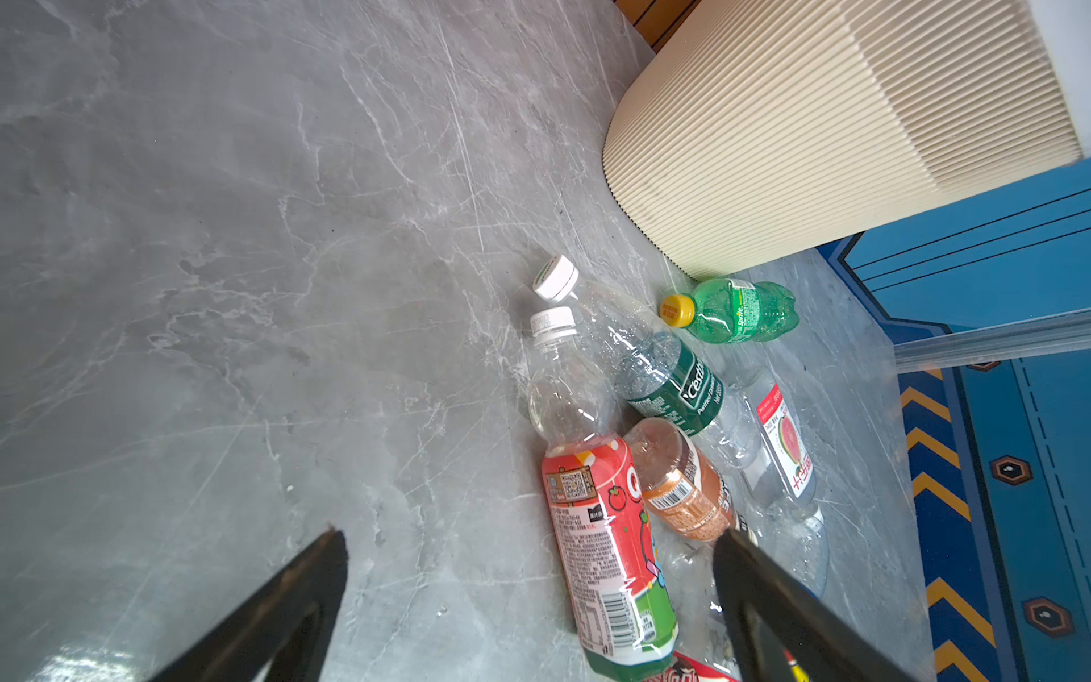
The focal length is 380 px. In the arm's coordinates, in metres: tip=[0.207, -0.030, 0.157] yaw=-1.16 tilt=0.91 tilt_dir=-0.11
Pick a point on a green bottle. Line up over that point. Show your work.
Green bottle: pixel (733, 311)
Where the gripper would land: (383, 502)
Error right in the picture ≈ 0.299 m
Error up in the picture ≈ 0.147 m
Picture right, in the arm's axes = (cos(yaw), sin(yaw)) = (cos(-1.16), sin(-1.16)) = (0.399, -0.917)
Picture up, in the arm's axes = (-sin(yaw), cos(yaw)) = (0.917, 0.399)
Move = error right * picture right + error up * picture up = 0.299 * (0.399, -0.917) + 0.147 * (0.917, 0.399) = (0.254, -0.216) m
New position = tip + move = (0.207, -0.030) + (0.254, -0.216) = (0.461, -0.246) m
Distance to move = sqrt(0.254^2 + (-0.216)^2) = 0.333 m
Lined up before moving (within 0.02 m)? 0.333 >= 0.02, so no
